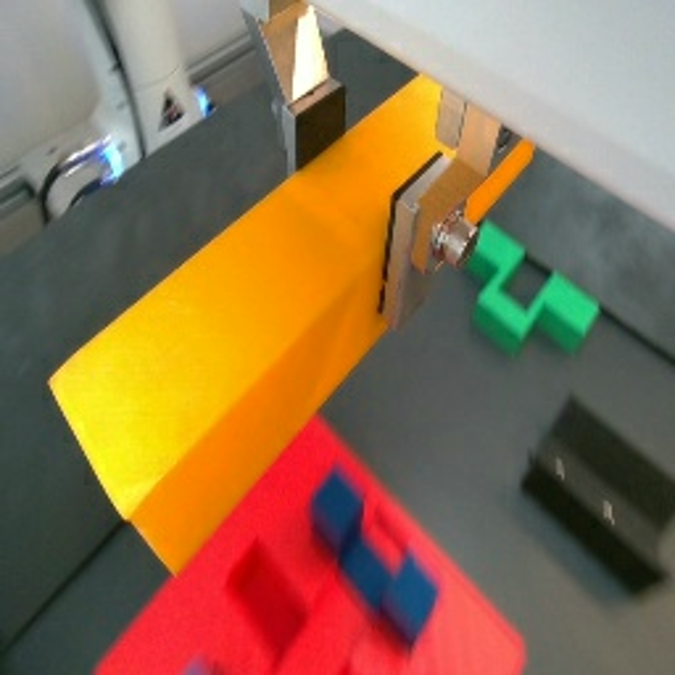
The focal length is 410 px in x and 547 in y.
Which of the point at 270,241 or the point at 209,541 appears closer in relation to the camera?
the point at 270,241

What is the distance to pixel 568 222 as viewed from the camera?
0.544 m

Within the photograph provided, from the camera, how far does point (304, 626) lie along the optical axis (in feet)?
1.067

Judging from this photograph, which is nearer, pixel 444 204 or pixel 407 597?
pixel 444 204

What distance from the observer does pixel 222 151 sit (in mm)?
446

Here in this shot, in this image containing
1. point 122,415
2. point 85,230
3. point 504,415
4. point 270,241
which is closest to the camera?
point 122,415

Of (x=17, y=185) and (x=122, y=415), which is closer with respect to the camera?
(x=122, y=415)

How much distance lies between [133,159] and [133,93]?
2.84 inches

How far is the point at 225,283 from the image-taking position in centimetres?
12.6

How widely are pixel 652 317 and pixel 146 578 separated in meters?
0.604

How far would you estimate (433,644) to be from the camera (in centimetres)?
30.9

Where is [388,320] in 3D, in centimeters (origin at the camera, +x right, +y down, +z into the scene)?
(2.1, -0.5, 14.6)

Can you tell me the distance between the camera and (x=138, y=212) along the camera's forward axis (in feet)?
1.312

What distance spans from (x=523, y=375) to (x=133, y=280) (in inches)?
17.09

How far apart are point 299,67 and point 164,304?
7.6cm

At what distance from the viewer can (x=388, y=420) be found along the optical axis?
0.457m

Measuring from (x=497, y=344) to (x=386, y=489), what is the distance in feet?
0.662

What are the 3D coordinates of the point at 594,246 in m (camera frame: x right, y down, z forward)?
(0.342, -0.091, 0.529)

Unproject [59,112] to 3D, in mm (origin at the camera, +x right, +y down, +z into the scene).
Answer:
(-497, -315, 752)

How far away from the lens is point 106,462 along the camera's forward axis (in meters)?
0.099

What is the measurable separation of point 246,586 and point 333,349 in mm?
290

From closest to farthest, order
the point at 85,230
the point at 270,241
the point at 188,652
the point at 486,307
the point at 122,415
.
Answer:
the point at 122,415
the point at 270,241
the point at 188,652
the point at 85,230
the point at 486,307

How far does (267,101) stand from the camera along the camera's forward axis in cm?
47.5
